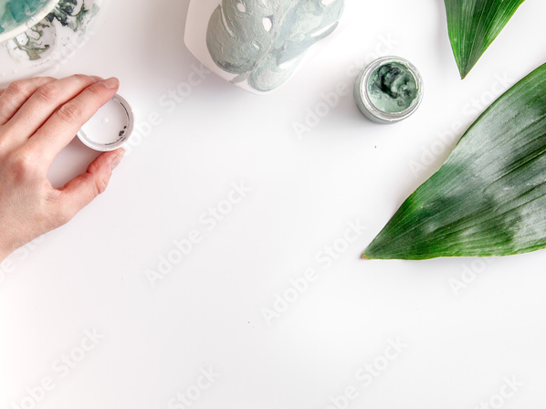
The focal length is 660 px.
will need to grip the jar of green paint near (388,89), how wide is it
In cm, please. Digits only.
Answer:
4.1
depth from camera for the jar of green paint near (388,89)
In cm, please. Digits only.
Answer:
42.0
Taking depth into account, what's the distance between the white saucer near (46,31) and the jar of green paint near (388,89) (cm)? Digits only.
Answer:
21.8
